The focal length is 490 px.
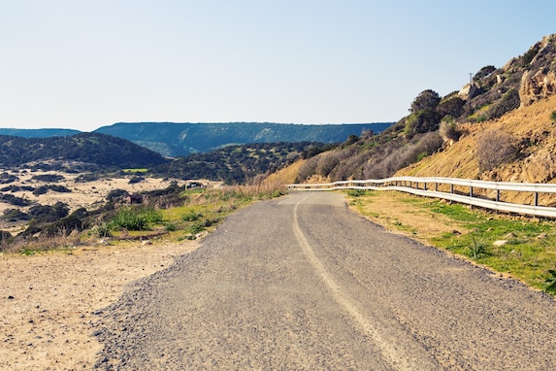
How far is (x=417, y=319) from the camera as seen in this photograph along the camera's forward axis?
5899mm

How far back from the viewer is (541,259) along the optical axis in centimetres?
893

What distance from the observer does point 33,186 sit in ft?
238

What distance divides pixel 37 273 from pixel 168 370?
647 centimetres

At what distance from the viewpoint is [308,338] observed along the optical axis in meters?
5.31

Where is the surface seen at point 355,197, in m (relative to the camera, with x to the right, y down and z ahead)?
(4.71, 0.74, 29.74)

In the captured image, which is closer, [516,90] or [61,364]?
[61,364]

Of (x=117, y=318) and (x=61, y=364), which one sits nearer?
(x=61, y=364)

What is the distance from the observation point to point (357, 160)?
52.4m

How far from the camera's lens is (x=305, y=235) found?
1334 centimetres

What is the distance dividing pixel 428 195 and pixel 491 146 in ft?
12.9

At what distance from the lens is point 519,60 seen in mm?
59918

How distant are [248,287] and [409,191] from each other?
19886mm

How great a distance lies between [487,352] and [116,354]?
12.3 ft

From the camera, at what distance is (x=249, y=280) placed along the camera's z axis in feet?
27.1

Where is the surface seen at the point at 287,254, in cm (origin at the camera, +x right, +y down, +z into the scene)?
(21, 148, 1049)

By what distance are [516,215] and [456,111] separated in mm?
42062

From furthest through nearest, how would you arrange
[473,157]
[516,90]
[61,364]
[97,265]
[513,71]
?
[513,71], [516,90], [473,157], [97,265], [61,364]

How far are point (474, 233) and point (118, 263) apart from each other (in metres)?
8.67

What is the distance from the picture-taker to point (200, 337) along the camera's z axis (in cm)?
551

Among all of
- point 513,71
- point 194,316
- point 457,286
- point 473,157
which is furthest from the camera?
point 513,71

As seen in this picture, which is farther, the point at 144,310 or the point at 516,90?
the point at 516,90

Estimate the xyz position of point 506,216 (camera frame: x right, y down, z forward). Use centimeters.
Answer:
(698, 93, 1491)
